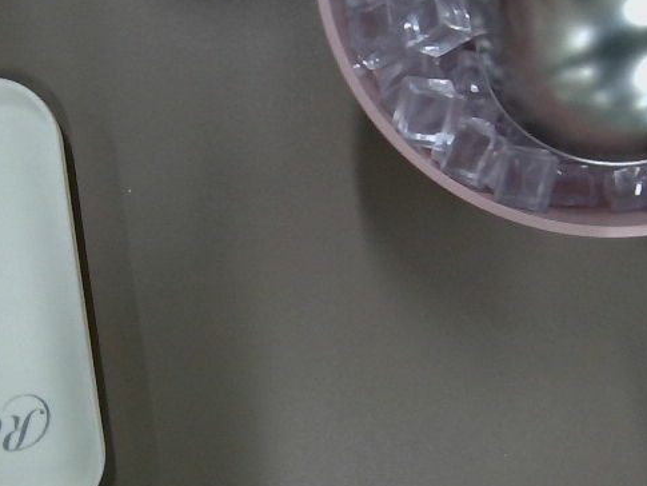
range to the surface at (304, 200): 303 mm
the surface at (386, 283) depth from viewpoint: 301 mm
estimated depth of the surface at (4, 310): 310 mm
closer: the surface at (584, 230) or the surface at (396, 450): the surface at (584, 230)
